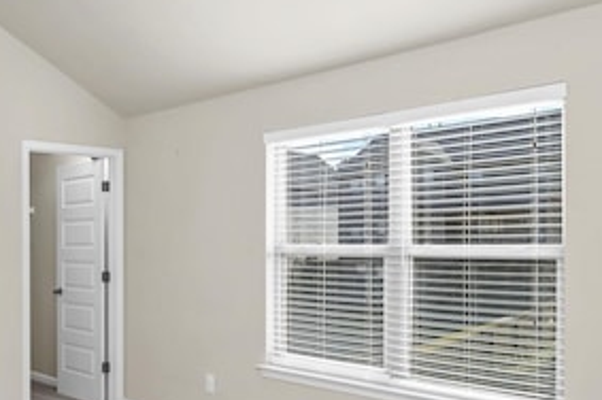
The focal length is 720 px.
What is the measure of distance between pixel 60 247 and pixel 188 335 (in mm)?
1708

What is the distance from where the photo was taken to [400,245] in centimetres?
396

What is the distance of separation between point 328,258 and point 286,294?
418 mm

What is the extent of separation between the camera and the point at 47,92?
510cm

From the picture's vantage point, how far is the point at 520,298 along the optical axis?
3525 mm

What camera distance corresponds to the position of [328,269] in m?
4.35

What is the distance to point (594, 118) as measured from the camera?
3295mm

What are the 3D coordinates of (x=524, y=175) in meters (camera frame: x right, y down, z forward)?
(1.01, -0.10, 3.54)

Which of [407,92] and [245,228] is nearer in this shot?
[407,92]

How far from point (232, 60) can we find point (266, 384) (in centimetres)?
203

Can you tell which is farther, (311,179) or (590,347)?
(311,179)

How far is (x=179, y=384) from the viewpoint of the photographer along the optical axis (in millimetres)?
5105

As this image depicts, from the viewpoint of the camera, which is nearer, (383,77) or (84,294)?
(383,77)

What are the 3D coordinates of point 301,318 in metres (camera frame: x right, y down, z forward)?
(-0.01, 0.74, 4.49)

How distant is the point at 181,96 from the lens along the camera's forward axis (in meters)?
5.05

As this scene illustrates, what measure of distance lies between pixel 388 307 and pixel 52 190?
372 cm

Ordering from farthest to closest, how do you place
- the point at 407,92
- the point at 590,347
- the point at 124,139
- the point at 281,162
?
the point at 124,139
the point at 281,162
the point at 407,92
the point at 590,347

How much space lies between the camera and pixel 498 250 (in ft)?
11.7

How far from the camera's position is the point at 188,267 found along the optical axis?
16.7 feet

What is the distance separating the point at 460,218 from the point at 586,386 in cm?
96

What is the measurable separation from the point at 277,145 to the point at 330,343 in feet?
4.20

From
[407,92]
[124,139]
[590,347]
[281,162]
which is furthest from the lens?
[124,139]

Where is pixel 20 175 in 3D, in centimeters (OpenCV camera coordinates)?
(-200, -18, 492)
